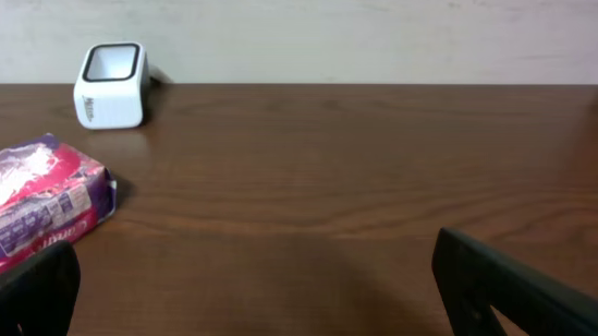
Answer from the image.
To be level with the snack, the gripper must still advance 6.3 in.
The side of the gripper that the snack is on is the left.
